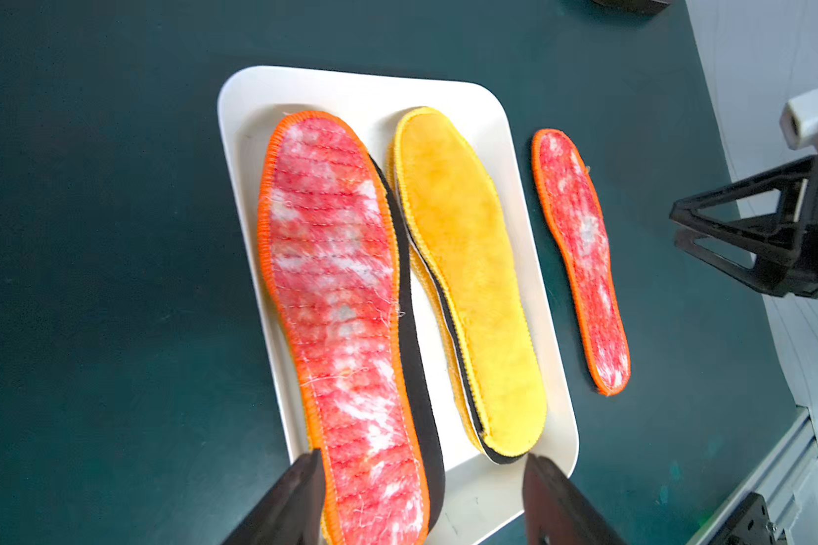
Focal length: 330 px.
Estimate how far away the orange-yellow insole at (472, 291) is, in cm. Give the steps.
True size ≈ 23.5 cm
Endpoints: (420, 107), (520, 457)
Size in the image = √((520 - 420)² + (457 - 107)²) = 364 px
Depth = focal length · true size / size in the image = 330 · 23.5 / 364 = 21.3 cm
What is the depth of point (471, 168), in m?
0.23
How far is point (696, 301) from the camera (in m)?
0.39
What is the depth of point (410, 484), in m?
0.18
